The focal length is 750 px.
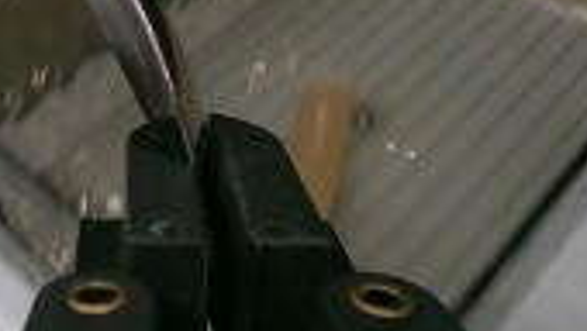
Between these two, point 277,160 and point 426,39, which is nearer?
point 277,160

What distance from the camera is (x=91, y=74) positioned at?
0.961ft

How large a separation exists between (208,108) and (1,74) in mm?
85

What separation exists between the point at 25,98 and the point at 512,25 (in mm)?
198

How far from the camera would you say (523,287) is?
9.19 inches

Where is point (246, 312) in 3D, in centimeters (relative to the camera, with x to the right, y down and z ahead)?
(-0.5, 1.5, 7.6)

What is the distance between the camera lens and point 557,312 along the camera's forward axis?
244mm

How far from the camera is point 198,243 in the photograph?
75mm

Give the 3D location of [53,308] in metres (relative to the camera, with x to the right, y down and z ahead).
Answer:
(-0.021, 0.013, 0.065)

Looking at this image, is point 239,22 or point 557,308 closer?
point 557,308

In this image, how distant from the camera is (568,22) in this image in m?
0.330

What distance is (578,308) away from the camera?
0.245 metres

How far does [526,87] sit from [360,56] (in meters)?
0.061

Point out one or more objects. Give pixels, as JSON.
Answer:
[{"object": "spoon", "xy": [122, 8]}]

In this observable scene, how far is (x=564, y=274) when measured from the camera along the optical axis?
25.3 centimetres

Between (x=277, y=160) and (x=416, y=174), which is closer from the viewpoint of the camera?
(x=277, y=160)

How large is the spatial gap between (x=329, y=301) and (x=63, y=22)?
20.0 centimetres

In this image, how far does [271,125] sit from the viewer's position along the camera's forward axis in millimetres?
285
